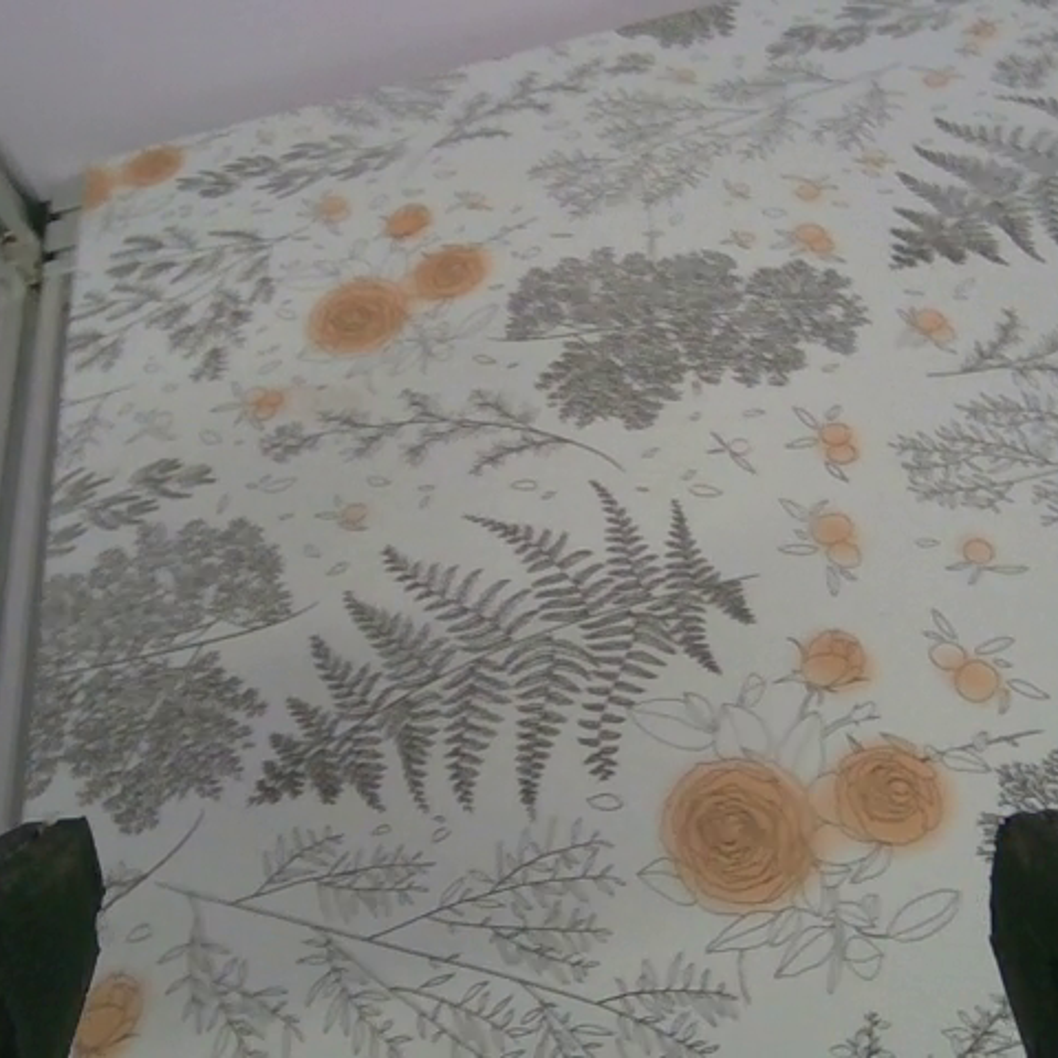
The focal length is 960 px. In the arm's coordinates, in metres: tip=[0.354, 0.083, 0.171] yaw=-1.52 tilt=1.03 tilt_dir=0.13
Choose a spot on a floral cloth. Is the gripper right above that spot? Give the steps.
Floral cloth: pixel (754, 430)
Going straight down, the gripper lands at: (630, 1038)
Offset right in the picture ≈ 0.052 m
Offset up in the picture ≈ 0.180 m
Picture right, in the arm's axes = (cos(yaw), sin(yaw)) = (cos(-1.52), sin(-1.52)) = (0.051, -0.999)
Picture up, in the arm's axes = (-sin(yaw), cos(yaw)) = (0.999, 0.051)
Move = offset right × picture right + offset up × picture up = 0.052 × (0.051, -0.999) + 0.180 × (0.999, 0.051) = (0.182, -0.043) m
Target = tip + move = (0.354, 0.083) + (0.182, -0.043) = (0.536, 0.040) m
Length of the move = √(0.182² + (-0.043)²) = 0.187 m
Lined up (within 0.02 m)? 0.187 ≥ 0.02, so no
